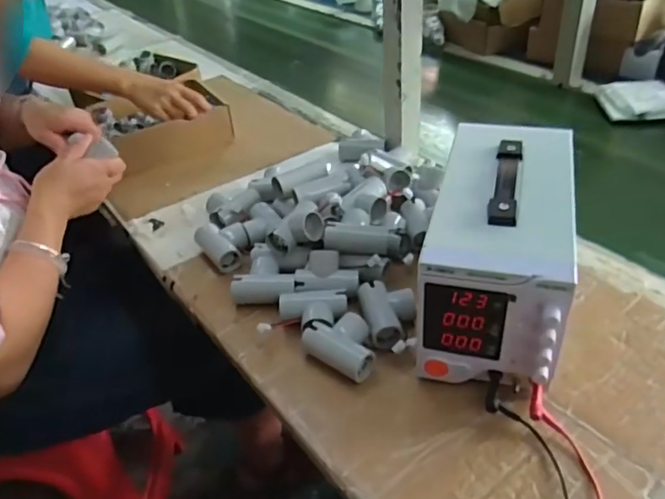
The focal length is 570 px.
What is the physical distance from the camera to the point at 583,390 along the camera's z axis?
0.54 metres

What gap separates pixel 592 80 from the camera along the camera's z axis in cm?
116.3

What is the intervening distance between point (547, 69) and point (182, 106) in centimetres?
73.3

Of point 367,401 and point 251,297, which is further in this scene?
point 251,297

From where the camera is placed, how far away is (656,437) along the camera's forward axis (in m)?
0.49

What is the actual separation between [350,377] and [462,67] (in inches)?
40.56

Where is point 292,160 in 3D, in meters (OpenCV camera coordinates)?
(-0.065, -0.143, 0.926)

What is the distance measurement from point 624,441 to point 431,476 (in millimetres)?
172

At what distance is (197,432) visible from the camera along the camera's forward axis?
1.43 metres

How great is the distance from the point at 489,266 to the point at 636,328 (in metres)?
0.24

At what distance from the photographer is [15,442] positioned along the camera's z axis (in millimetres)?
923

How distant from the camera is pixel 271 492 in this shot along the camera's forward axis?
1.24 meters

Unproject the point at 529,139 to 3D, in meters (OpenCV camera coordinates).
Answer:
(0.214, -0.119, 0.617)

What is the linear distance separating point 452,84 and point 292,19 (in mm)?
981

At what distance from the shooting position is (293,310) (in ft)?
2.05

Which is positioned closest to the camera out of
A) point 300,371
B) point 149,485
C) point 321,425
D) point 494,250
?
point 494,250

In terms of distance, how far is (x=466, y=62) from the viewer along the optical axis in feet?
4.45

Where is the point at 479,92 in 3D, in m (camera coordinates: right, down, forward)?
(0.357, -0.380, 1.380)

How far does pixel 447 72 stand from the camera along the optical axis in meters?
1.40

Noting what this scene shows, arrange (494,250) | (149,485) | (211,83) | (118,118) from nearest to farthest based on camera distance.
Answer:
(494,250) → (118,118) → (149,485) → (211,83)

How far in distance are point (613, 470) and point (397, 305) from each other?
9.83 inches

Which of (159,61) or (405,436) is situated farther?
(159,61)

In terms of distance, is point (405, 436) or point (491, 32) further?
point (491, 32)
